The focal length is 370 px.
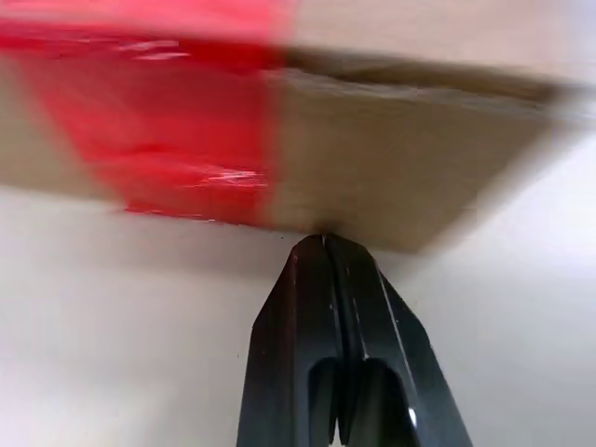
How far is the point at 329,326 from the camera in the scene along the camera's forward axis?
0.062 meters

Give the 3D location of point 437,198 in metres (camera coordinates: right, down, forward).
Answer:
(0.028, -0.005, 0.072)

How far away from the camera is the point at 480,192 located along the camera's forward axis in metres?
0.068

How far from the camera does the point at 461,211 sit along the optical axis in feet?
0.250

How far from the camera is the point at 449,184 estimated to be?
67 millimetres

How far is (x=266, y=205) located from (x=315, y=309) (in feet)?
0.099

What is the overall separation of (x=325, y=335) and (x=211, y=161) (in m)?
0.038

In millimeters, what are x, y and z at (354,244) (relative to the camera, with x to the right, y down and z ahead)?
(12, 4, 75)

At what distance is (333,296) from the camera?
0.067 metres

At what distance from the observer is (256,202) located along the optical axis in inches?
3.32

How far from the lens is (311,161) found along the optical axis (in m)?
0.067

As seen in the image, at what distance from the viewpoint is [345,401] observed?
0.063 meters

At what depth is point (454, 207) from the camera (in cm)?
7.5

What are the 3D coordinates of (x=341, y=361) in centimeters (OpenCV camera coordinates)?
(0.7, 2.2, 5.9)

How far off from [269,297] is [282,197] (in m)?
0.022

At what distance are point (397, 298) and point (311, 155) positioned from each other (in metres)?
0.030
